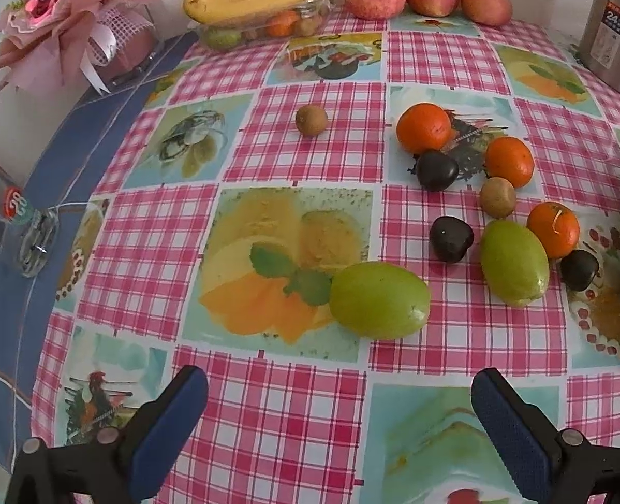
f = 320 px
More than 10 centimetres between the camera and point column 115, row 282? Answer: yes
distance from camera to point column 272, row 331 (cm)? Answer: Depth: 18.0 centimetres.
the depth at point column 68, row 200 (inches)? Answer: Depth: 11.5 inches.
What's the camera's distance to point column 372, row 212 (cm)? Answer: Around 20.2 centimetres.
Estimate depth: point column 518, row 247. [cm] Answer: Looks like 13.9 centimetres.
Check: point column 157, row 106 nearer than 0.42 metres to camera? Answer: yes
